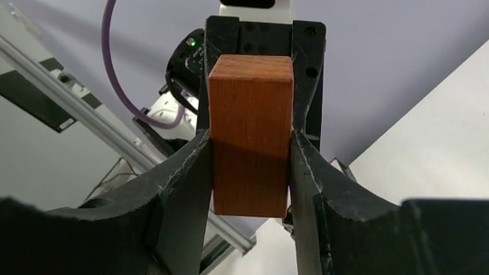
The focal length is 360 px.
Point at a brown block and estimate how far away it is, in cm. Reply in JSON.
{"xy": [249, 87], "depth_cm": 13.5}
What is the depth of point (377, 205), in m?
0.07
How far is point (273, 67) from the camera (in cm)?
14.5
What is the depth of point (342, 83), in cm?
79.7
